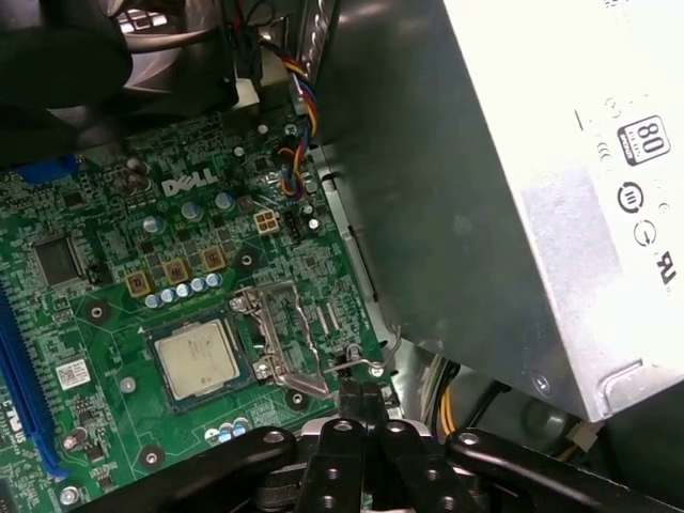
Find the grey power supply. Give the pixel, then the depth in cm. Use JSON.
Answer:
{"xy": [555, 182], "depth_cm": 8.7}

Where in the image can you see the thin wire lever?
[354, 362]

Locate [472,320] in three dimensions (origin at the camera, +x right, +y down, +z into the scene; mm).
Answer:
(39, 16, 124)

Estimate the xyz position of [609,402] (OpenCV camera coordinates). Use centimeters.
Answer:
(5.6, 2.9, 8.7)

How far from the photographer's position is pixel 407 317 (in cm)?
18.9

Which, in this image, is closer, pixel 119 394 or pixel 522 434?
pixel 119 394

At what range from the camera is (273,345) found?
214mm

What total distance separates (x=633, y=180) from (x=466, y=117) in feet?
0.12

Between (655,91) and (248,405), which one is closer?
(655,91)

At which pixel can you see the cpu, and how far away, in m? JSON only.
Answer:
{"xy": [198, 358], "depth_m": 0.203}

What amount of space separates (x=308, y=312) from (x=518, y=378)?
0.13 metres

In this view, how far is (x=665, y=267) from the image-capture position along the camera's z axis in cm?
9.0

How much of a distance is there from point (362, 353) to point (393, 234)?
3.16 inches

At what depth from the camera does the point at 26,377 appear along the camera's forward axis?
0.19m

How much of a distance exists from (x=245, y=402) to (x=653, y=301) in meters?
0.18

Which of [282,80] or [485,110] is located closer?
[485,110]

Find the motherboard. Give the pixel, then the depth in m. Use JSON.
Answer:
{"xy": [108, 267], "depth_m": 0.203}

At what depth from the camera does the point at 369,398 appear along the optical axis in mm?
145

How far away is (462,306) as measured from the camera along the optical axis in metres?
0.13

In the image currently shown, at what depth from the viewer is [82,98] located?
125 mm

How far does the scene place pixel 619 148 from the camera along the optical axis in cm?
8.9
